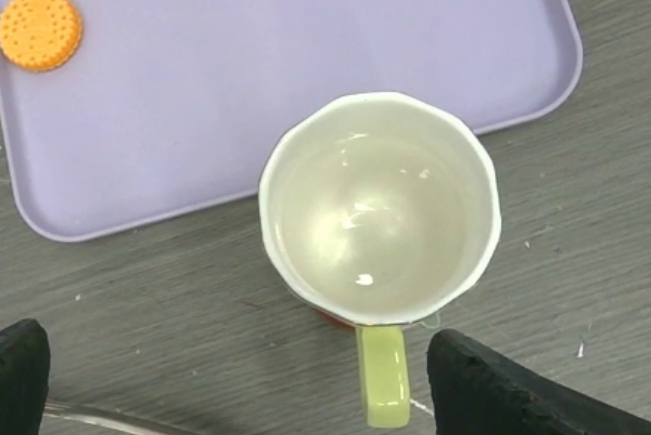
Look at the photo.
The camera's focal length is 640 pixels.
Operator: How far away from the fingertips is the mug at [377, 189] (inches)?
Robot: 7.1
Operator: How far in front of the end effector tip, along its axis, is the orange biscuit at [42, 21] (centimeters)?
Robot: 25.6
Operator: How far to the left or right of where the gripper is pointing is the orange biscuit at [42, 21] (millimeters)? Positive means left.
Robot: +112
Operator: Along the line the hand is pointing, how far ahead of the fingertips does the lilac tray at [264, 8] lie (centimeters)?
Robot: 25.6
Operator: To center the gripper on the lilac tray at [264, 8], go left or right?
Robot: right
